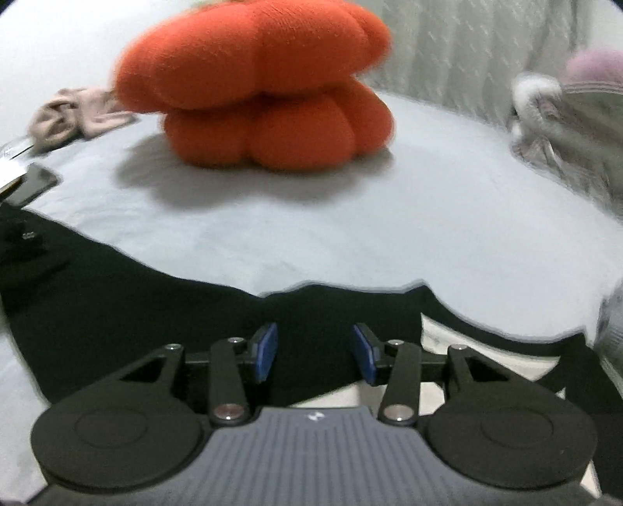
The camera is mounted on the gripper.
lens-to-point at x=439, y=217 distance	10.9 inches
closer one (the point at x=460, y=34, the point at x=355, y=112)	the point at x=355, y=112
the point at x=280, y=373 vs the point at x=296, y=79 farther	the point at x=296, y=79
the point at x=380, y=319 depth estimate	6.4 inches
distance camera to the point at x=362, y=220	10.1 inches
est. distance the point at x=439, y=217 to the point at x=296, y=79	7.7 inches
